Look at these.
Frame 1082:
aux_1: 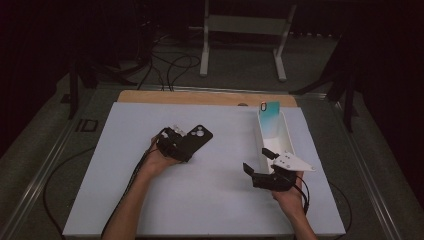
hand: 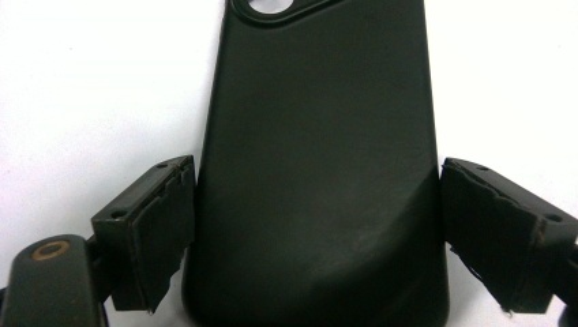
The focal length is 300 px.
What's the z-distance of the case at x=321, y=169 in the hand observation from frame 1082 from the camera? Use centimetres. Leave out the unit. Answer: 8.7
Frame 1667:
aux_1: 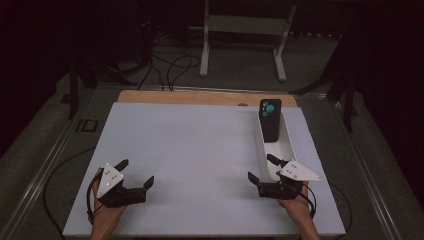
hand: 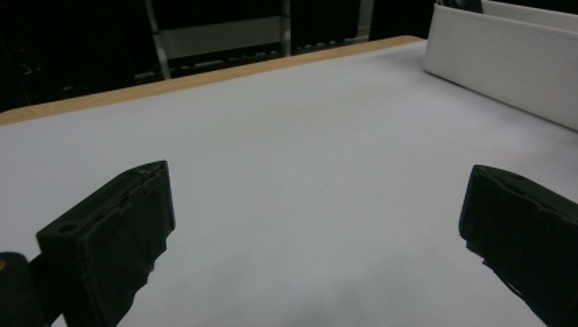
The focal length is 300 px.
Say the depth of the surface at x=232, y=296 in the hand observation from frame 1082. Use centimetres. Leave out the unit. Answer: 7.9
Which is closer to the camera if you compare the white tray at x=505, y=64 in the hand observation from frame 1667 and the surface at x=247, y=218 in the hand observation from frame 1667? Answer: surface at x=247, y=218 in the hand observation from frame 1667
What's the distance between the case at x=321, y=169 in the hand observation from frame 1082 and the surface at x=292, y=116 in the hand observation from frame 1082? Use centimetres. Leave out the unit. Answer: 1.9
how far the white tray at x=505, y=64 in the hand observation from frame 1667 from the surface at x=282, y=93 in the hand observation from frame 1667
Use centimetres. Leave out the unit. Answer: 28.0
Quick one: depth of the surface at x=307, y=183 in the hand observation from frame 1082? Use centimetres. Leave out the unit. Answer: 8.6
